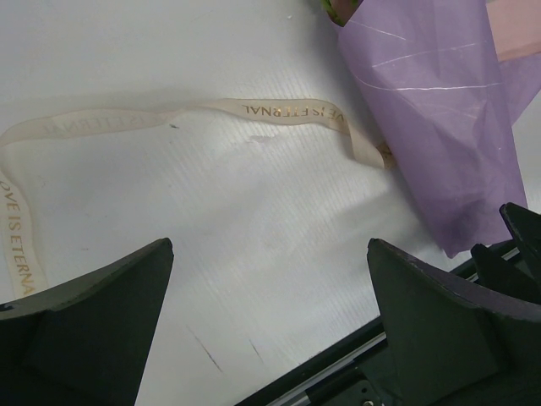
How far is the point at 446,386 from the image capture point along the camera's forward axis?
82mm

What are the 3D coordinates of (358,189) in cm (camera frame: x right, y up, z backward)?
(8.4, 1.8, -32.3)

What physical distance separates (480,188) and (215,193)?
0.778 feet

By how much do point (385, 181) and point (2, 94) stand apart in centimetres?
33.0

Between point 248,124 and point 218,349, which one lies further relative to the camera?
point 218,349

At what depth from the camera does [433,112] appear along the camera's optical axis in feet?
0.844

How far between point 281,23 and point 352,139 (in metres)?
0.115

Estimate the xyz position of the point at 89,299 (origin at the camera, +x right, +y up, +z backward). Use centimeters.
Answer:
(-4.6, -2.3, -8.2)

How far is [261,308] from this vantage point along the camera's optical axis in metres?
0.326

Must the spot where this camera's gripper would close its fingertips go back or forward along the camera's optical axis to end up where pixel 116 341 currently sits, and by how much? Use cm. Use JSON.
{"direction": "back", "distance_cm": 5.3}

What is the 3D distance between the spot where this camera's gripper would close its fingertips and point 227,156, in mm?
160

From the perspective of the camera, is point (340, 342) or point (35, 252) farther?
point (340, 342)

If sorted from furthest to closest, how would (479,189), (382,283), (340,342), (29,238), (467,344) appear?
(340,342) → (479,189) → (29,238) → (382,283) → (467,344)

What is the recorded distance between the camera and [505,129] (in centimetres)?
28.5

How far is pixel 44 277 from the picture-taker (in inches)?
11.05

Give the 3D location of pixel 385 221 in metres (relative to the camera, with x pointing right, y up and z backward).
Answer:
(0.114, -0.013, -0.336)

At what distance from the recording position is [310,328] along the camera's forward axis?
34.2 centimetres

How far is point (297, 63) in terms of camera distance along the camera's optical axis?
287mm

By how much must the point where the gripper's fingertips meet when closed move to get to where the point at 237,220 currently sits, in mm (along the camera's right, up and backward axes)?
(-31, 6, -155)

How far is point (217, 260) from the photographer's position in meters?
0.308

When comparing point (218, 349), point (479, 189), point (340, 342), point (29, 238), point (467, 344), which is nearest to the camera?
point (467, 344)

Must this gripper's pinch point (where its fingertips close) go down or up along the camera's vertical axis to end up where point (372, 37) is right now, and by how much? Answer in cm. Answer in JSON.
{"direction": "up", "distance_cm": 13.6}

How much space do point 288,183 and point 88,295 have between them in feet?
0.776

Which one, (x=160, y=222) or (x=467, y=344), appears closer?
(x=467, y=344)

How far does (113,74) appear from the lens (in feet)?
0.854

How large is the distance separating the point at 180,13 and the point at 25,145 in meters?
0.160

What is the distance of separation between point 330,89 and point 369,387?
319 mm
